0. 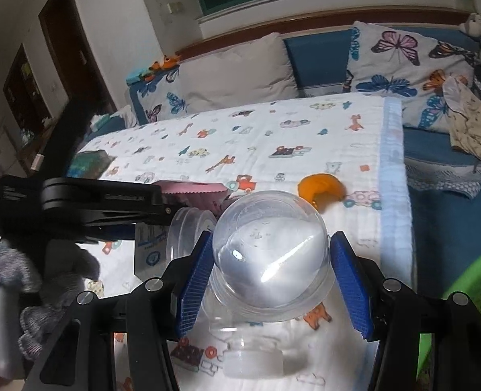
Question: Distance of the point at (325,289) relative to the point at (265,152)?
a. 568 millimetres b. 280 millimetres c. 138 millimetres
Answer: b.

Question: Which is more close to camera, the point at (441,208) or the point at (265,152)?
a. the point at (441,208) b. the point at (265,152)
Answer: b.

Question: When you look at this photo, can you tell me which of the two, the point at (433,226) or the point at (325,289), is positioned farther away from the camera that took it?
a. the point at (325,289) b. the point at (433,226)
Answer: b.

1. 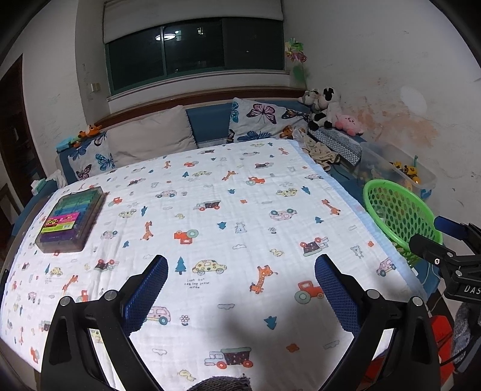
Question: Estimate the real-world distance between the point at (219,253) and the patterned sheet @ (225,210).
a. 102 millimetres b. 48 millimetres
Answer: a.

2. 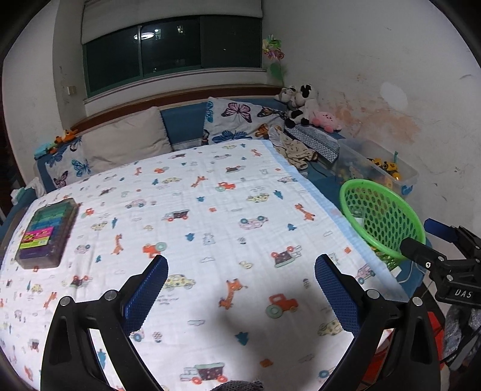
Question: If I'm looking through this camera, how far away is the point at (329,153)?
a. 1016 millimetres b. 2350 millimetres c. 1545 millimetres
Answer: a.

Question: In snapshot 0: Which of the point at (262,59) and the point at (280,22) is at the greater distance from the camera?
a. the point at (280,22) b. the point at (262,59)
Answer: a.

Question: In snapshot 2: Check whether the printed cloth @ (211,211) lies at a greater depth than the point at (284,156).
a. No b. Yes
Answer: a.

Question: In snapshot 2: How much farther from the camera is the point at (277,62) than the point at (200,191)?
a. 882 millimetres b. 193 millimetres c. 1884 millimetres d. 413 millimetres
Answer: a.

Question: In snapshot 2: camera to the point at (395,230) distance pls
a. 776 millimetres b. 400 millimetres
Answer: b.

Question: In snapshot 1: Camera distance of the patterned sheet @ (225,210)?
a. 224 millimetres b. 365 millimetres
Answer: b.

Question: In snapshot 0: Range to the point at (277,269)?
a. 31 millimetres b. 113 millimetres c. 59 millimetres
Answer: b.

